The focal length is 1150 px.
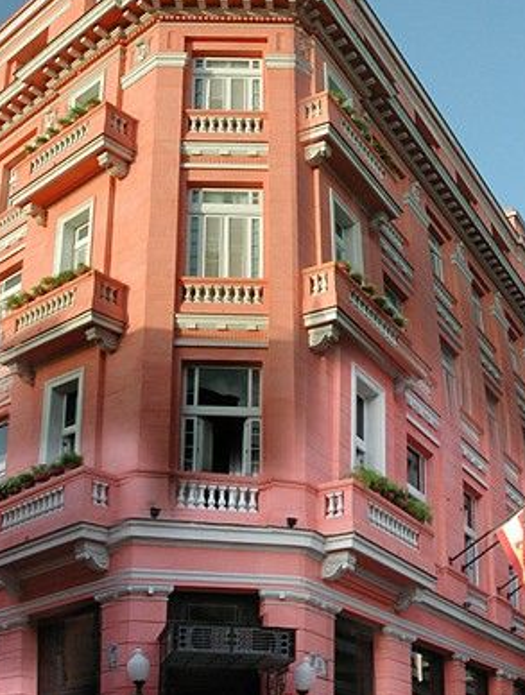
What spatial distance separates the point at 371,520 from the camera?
22.9m

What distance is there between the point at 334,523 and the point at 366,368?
4581 millimetres

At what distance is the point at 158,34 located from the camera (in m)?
26.8

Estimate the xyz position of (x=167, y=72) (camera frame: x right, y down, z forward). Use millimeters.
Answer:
(-2138, -6202, 26246)

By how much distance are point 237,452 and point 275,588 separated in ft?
9.99

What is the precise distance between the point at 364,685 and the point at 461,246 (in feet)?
55.6

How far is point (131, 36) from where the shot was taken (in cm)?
2744

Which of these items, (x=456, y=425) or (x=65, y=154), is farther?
(x=456, y=425)

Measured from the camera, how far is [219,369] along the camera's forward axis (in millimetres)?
23659

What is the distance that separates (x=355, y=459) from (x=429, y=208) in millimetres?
11508

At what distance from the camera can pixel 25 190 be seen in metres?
27.2

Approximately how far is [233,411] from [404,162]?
12254mm

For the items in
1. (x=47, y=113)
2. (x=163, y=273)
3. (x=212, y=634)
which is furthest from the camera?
(x=47, y=113)

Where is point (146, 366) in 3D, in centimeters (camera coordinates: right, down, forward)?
(-230, 37, 2291)

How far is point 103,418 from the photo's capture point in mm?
23260

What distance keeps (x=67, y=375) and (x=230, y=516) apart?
5.18m

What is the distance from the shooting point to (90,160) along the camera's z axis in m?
25.6

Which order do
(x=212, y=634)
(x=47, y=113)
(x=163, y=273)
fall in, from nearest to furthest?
1. (x=212, y=634)
2. (x=163, y=273)
3. (x=47, y=113)

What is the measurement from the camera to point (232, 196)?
2551 centimetres

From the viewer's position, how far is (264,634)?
20.1 m

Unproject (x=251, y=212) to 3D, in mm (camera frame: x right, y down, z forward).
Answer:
(-232, -2946, 25235)

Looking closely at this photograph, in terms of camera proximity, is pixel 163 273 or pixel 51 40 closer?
pixel 163 273

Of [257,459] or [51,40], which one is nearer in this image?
[257,459]
